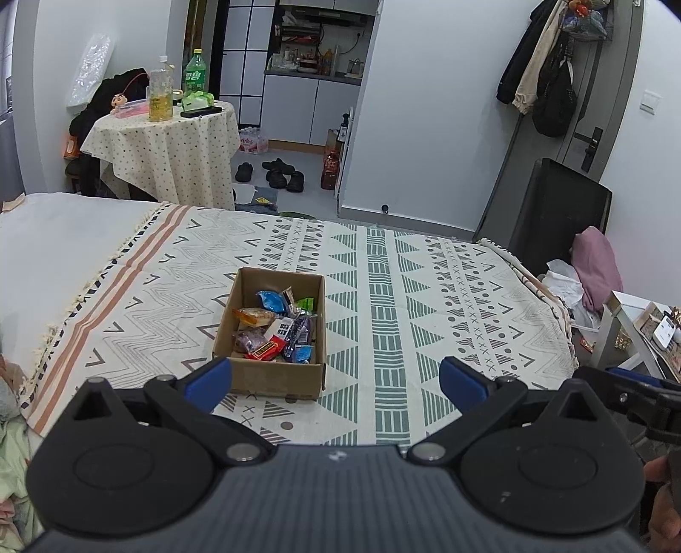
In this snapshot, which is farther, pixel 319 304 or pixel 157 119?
pixel 157 119

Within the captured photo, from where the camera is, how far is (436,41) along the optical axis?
1.203 meters

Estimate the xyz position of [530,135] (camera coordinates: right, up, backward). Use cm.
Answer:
(104.9, 80.1, -134.0)

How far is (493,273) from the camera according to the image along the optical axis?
81.3 centimetres

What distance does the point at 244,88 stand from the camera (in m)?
2.745

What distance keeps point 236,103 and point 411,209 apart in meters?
2.335

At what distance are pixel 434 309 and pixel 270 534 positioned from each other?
680mm

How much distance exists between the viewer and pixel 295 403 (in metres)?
0.456

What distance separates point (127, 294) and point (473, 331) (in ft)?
2.444

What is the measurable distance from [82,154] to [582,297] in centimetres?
212.3

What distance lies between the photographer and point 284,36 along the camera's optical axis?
7.718ft

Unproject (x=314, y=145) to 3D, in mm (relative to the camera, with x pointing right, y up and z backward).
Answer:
(-200, 1269, -2716)

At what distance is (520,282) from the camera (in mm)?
768

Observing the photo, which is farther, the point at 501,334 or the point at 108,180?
the point at 108,180

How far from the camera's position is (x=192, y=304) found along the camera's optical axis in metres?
0.573

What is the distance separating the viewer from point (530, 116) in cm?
131.8

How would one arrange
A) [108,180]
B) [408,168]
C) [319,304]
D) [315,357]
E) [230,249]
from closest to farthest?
[315,357]
[319,304]
[230,249]
[108,180]
[408,168]

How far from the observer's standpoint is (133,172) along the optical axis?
828 mm

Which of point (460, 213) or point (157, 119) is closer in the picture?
point (157, 119)

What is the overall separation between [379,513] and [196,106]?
114.1 cm

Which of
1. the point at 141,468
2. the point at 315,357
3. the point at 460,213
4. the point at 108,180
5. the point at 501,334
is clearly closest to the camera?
the point at 141,468

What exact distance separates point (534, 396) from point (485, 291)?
0.742 metres

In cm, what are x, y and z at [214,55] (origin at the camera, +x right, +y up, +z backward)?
(-126.6, 236.8, -247.0)
